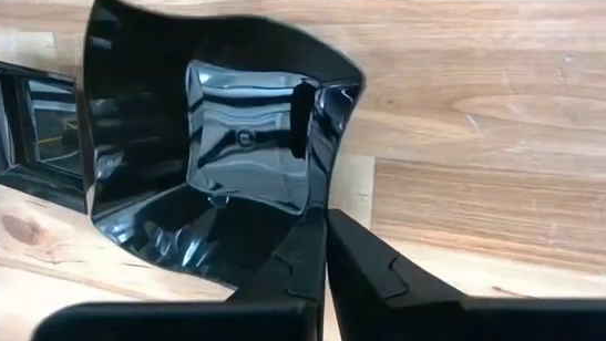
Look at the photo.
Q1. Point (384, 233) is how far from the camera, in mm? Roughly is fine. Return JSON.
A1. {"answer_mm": 137}

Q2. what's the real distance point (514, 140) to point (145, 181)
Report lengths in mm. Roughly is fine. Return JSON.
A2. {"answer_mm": 125}

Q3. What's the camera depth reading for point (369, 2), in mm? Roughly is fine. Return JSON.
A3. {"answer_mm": 113}

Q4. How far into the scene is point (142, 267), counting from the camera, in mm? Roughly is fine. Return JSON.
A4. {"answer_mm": 184}

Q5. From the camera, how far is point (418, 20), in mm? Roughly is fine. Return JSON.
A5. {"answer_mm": 110}

